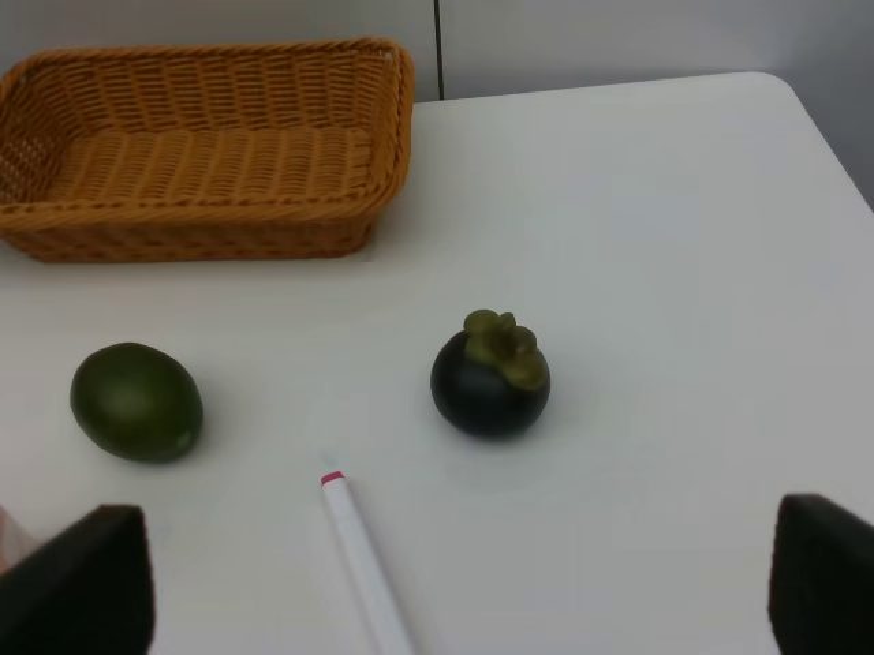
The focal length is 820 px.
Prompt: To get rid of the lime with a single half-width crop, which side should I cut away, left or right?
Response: left

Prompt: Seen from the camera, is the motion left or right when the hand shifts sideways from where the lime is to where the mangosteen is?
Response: right

